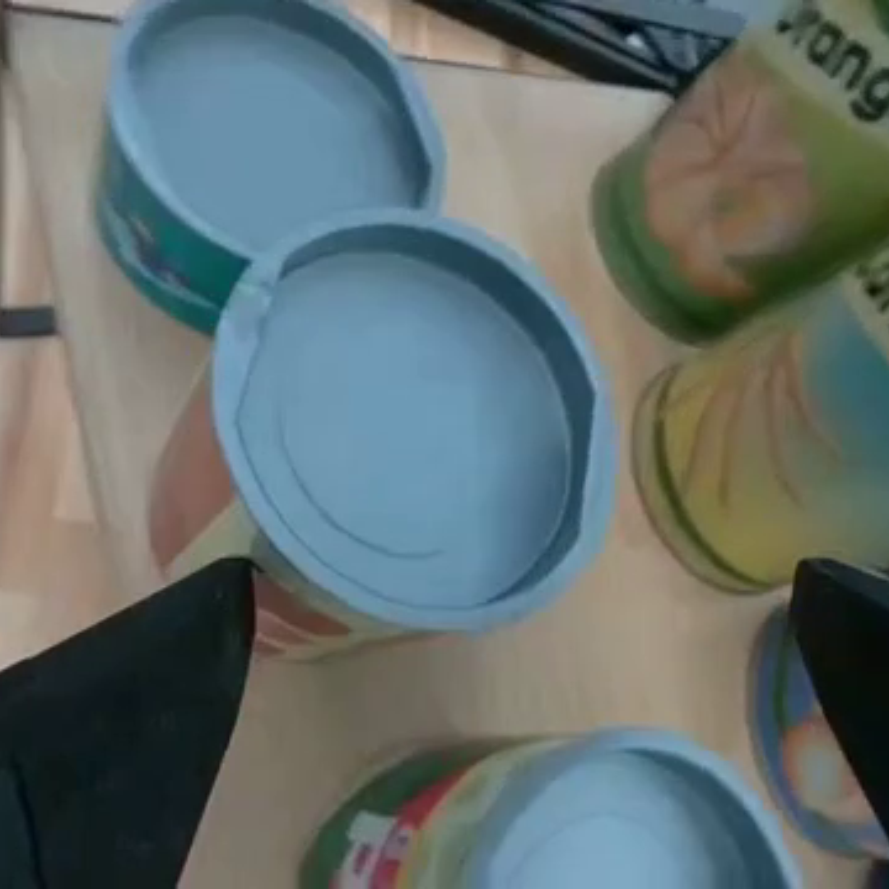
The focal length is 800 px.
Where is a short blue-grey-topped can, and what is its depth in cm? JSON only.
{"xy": [272, 132], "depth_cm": 14.9}
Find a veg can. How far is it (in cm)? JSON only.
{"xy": [875, 102], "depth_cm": 16.0}
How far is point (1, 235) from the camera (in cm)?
29.4
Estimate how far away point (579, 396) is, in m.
0.127
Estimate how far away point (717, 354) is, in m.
0.198
